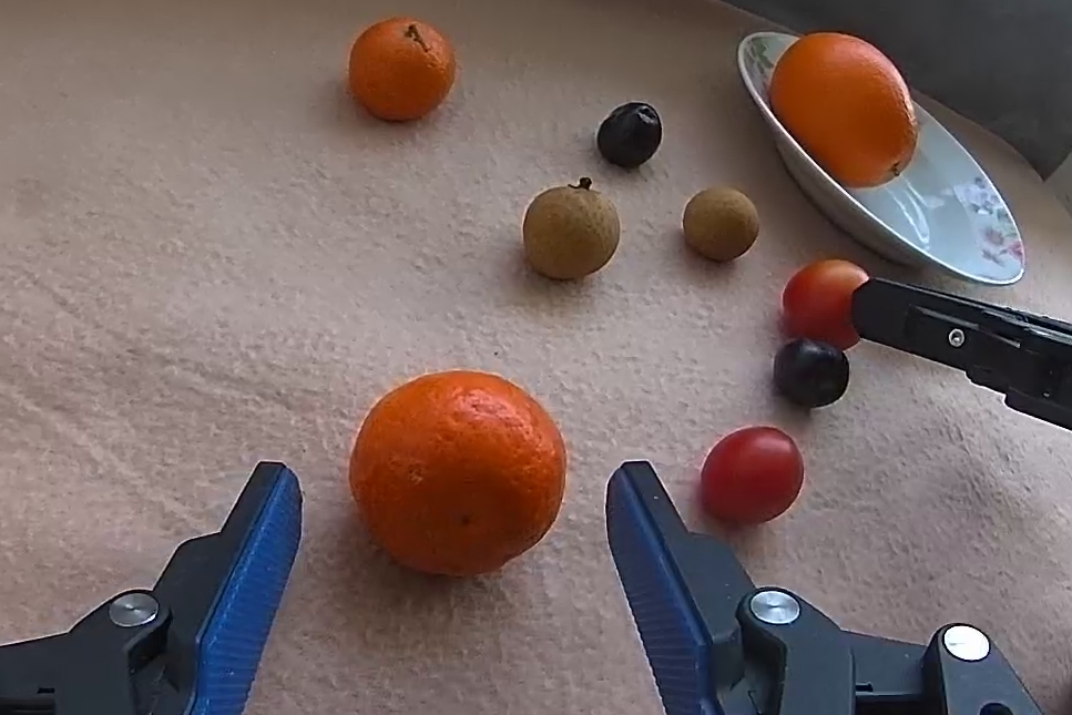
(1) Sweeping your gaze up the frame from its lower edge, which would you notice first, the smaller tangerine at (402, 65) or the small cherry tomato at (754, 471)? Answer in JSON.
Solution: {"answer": "the small cherry tomato"}
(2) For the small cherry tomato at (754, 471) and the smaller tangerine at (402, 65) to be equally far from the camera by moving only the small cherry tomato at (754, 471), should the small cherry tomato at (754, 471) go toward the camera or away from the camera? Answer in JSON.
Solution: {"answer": "away from the camera"}
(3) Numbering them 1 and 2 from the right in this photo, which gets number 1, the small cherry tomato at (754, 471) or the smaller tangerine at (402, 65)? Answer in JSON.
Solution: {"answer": "the small cherry tomato"}
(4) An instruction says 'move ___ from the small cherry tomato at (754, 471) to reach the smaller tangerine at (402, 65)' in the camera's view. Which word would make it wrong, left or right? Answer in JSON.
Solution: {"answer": "right"}
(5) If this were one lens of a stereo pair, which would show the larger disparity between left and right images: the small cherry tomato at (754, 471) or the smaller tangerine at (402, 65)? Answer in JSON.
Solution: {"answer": "the small cherry tomato"}
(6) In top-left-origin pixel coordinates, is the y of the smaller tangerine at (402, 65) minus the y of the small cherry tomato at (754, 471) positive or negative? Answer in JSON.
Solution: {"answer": "negative"}
